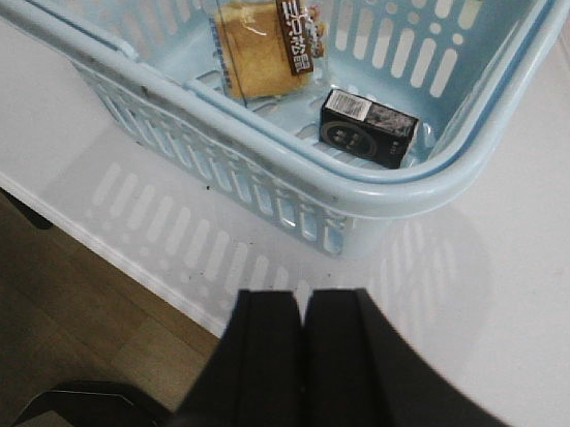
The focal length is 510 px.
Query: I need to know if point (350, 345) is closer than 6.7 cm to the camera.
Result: nope
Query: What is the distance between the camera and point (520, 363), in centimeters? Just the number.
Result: 37.1
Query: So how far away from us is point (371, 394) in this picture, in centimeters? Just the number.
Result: 8.3
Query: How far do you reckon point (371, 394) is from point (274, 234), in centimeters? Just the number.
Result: 33.1
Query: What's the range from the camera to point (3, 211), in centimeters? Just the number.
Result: 132.2
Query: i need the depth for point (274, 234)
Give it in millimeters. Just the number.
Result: 413
